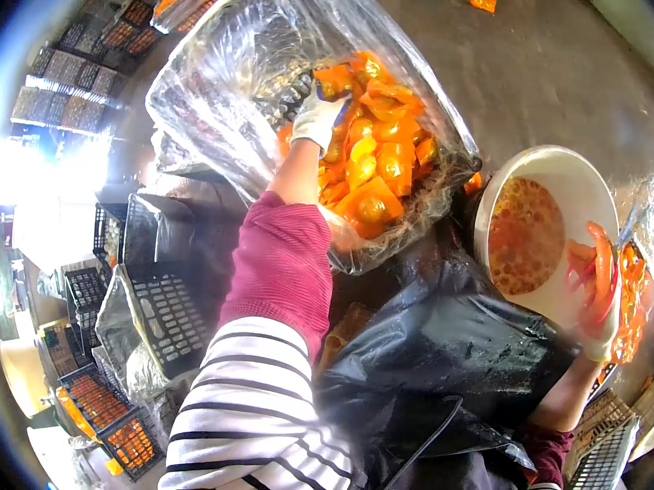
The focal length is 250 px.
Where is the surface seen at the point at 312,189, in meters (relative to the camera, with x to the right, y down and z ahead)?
(-0.018, -0.067, 0.301)

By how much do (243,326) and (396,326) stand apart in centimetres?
20.0

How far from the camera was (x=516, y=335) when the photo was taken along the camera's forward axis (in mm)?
238

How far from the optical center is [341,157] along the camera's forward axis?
1.351 feet

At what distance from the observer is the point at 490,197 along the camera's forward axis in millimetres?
304

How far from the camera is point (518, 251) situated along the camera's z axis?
450 mm

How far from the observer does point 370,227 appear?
1.439ft

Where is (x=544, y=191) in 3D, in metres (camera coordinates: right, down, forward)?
(0.503, -0.122, 0.412)

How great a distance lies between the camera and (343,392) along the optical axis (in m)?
0.339

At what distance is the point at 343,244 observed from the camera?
0.422 metres

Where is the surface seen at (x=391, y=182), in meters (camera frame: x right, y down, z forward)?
(0.112, -0.109, 0.418)

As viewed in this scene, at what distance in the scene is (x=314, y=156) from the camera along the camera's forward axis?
0.323m

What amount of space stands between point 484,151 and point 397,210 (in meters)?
0.418

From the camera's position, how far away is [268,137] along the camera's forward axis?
38.4 centimetres
